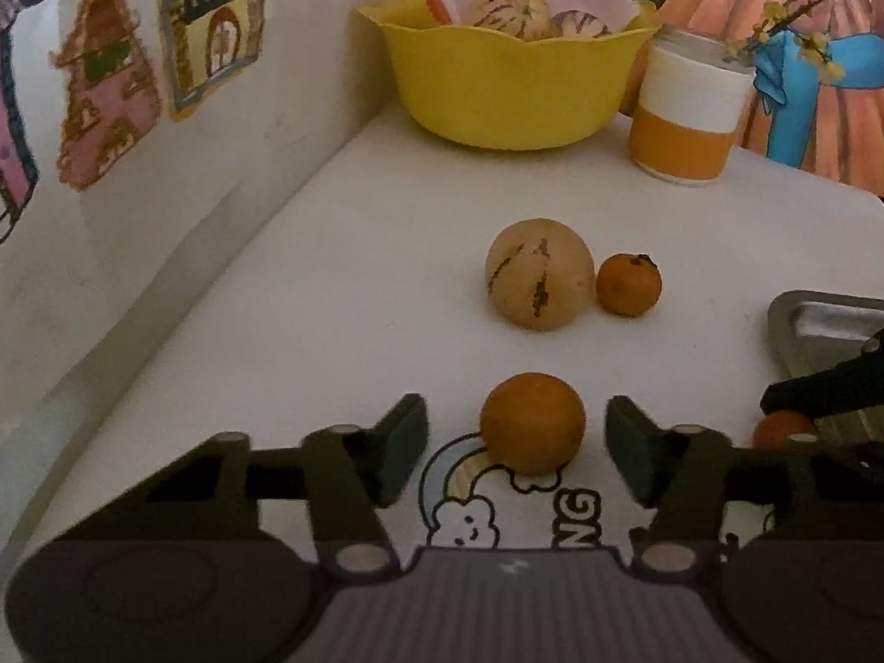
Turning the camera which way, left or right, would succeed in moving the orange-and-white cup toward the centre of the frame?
Right

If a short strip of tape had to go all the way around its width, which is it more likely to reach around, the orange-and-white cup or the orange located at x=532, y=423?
The orange

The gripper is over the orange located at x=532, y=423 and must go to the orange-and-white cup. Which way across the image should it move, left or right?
Right

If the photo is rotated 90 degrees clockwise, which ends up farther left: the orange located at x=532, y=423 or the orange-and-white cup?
The orange

